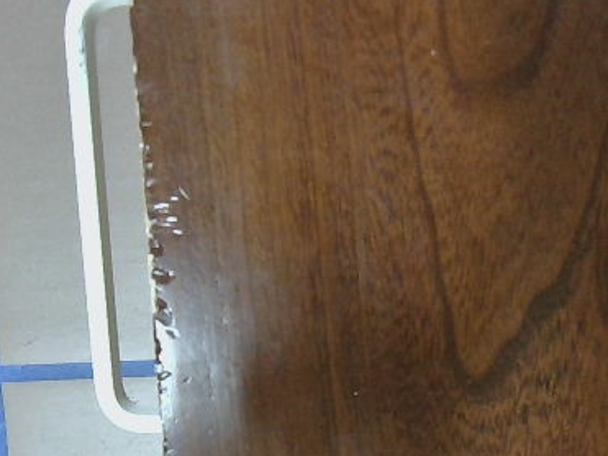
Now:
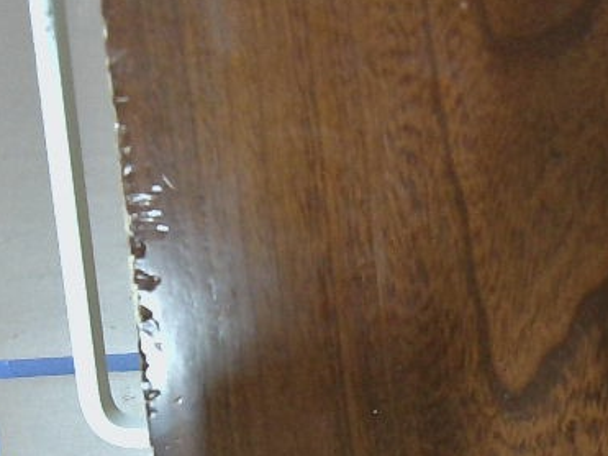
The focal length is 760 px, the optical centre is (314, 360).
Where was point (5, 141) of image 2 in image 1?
[27, 164]
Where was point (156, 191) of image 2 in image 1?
[173, 200]
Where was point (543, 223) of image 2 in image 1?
[499, 234]
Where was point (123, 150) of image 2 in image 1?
[147, 165]
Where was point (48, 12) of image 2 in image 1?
[81, 50]
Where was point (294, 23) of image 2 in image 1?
[292, 64]
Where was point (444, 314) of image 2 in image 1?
[416, 309]
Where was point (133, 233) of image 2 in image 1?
[152, 236]
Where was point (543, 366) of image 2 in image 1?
[500, 356]
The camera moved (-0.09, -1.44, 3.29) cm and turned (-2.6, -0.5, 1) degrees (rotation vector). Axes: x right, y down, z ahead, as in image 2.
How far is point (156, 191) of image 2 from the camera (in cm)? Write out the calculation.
Same point in image 1: (173, 200)
Lens distortion: small
With the camera's turn undone = (173, 200) rotated by (2.6, 0.5, -1) degrees = (175, 166)
Disparity in y = 166 - 191 = -25 px
Pixels from centre = 166 - 360 = -194 px
Depth = (focal length * move down - pixels from centre * move ahead) / disparity = (760 * (-1.44) - (-194) * 3.29) / (-25) = (-1094.4 - (-638.26)) / (-25) = -456.14 / (-25) = 18.2 cm
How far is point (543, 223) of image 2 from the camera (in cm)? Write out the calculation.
Same point in image 1: (499, 234)
Lens distortion: small
With the camera's turn undone = (499, 234) rotated by (2.6, 0.5, -1) degrees = (505, 195)
Disparity in x = 505 - 543 = -38 px
Pixels from centre = 505 - 314 = 191 px
Depth = (focal length * move right - pixels from centre * move ahead) / disparity = (760 * (-0.09) - 191 * 3.29) / (-38) = (-68.4 - 628.39) / (-38) = -696.79 / (-38) = 18.3 cm
